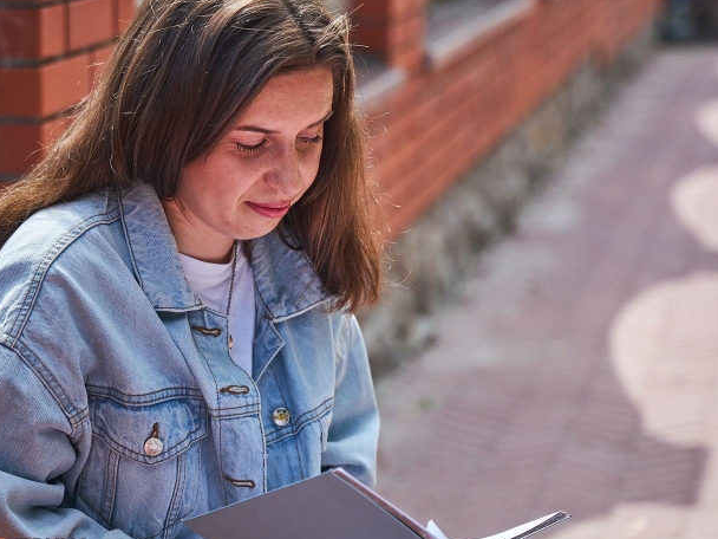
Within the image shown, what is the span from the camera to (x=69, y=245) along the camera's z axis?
173 cm

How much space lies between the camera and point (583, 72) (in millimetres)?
10849

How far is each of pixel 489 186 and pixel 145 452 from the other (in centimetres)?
577

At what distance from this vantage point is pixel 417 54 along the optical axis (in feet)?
18.9

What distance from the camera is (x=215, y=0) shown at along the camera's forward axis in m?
1.80

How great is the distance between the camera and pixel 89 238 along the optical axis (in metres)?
1.77

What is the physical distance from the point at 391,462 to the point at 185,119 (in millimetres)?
2966

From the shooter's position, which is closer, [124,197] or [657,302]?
[124,197]

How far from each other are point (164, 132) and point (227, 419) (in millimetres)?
480

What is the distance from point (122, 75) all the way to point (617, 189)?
736 cm

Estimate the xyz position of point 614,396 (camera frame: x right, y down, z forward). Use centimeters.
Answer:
(120, 59, 518)

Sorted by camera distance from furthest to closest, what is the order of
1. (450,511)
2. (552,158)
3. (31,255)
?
(552,158)
(450,511)
(31,255)

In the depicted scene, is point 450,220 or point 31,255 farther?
point 450,220

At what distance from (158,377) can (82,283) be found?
0.20 m

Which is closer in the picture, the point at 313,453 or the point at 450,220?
the point at 313,453

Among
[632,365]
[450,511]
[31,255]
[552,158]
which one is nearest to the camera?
[31,255]

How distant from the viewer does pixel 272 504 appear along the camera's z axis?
1651mm

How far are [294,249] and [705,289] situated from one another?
493 cm

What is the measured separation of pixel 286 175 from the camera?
6.22ft

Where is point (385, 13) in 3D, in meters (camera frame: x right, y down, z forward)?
(0.13, -1.23, 5.41)

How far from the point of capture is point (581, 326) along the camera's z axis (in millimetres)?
6041

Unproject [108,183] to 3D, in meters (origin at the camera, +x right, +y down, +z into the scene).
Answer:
(-0.42, -0.14, 1.89)

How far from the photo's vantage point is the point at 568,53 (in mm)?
10006
